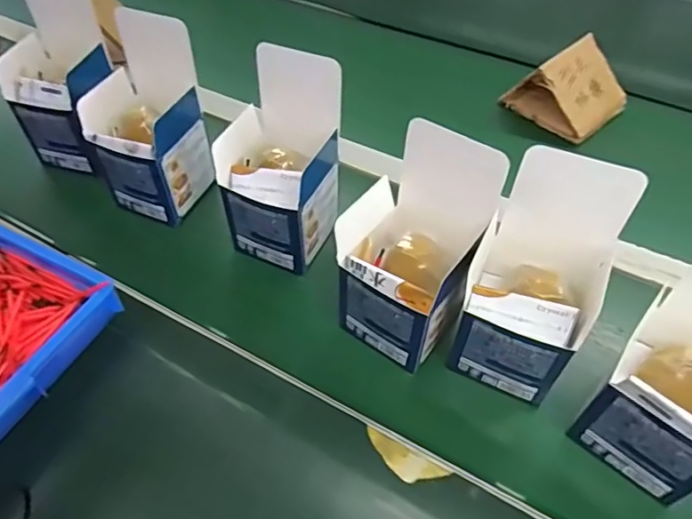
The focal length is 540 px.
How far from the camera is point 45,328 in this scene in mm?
454

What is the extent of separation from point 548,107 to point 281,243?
0.382 metres

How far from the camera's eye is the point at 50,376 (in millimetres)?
446

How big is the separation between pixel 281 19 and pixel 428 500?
795 mm

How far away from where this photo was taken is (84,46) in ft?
2.062

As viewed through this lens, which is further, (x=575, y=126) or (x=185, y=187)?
(x=575, y=126)

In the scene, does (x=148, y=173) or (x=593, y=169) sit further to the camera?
(x=148, y=173)

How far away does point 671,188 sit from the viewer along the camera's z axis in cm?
84.0

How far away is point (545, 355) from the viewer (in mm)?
398

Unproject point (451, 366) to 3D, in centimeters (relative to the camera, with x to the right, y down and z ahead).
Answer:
(8.9, 9.1, 46.3)

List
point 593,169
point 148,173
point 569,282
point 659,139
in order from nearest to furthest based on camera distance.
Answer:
1. point 593,169
2. point 569,282
3. point 148,173
4. point 659,139

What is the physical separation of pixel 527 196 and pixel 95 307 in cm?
35.7

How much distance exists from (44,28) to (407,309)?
0.507 m

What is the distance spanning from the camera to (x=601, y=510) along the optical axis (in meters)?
0.438

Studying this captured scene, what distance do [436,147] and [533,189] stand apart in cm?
7.7

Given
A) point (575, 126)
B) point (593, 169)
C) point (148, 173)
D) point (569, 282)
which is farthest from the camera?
point (575, 126)

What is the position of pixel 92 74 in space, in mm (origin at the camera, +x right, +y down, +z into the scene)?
(-267, -196, 562)

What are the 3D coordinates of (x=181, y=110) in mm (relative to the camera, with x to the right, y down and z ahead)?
(-158, -143, 512)

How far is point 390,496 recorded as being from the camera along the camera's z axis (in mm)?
407

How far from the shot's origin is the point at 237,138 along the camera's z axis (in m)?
0.495

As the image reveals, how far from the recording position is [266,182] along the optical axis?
0.493m

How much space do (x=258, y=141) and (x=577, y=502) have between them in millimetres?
421

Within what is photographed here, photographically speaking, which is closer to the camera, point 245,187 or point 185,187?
point 245,187
